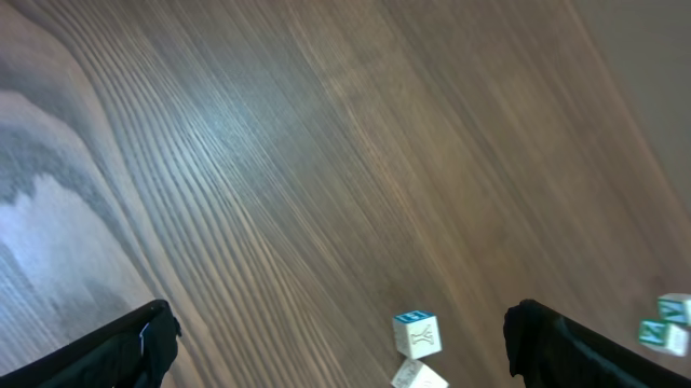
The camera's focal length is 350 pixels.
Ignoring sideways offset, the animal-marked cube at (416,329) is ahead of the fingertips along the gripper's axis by 6 in.
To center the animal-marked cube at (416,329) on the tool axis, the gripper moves 2 in to the right and 6 in down.
